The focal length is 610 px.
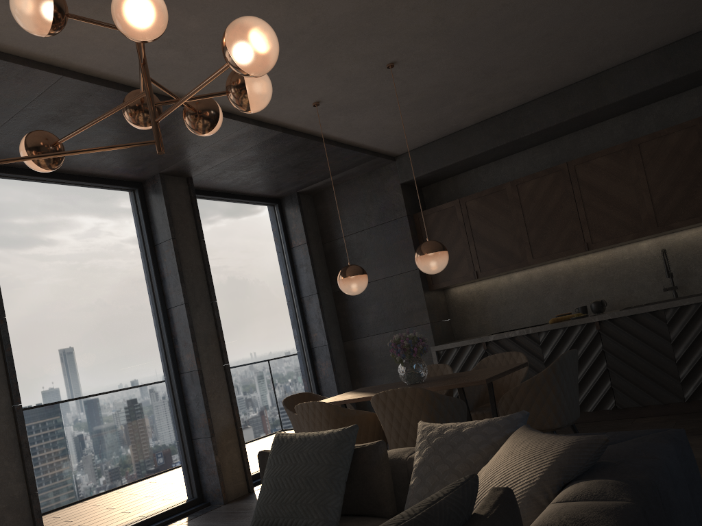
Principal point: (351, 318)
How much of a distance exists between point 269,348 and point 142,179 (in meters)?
2.15

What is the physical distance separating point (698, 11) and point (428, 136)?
2467mm

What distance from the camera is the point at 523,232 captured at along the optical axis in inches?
236

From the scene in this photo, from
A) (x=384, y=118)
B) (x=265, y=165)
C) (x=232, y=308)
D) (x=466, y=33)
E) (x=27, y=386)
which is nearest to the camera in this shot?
(x=466, y=33)

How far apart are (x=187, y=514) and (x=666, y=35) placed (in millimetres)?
5582

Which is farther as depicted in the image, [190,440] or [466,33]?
[190,440]

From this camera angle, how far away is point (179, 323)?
17.8ft

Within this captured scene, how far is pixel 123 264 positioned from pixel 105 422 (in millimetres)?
1384

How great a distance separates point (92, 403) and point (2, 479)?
38.5 inches

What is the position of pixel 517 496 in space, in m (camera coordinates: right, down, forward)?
(0.53, 0.57, 1.92)

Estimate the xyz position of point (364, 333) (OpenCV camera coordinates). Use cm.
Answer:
(15, 18, 701)

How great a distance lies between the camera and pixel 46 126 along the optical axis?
4.09 m

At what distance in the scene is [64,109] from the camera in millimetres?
3918

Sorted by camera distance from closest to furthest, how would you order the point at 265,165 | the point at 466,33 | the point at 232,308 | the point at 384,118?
1. the point at 466,33
2. the point at 384,118
3. the point at 265,165
4. the point at 232,308

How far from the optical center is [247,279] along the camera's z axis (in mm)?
6498

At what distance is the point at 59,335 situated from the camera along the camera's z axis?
4.71 metres

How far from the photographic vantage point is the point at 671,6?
4354 millimetres

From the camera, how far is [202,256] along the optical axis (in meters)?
5.68

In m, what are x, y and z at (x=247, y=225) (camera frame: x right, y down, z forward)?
(-1.14, -1.02, 6.66)

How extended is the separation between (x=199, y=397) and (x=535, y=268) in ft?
11.8

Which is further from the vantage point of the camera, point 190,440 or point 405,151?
point 405,151

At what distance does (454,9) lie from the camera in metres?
3.77

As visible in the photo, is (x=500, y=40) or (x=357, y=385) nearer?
(x=500, y=40)
